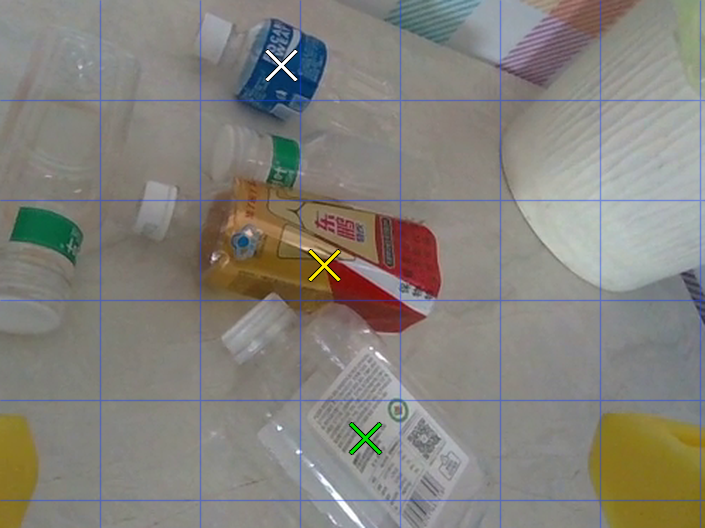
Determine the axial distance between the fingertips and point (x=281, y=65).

Roughly 12.9in.

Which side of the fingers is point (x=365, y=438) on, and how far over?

That's 1.1in to the right.

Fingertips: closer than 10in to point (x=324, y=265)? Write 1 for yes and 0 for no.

1

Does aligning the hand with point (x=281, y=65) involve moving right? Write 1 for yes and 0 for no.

0

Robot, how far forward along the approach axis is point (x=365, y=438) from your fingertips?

I'd say 5.4in.

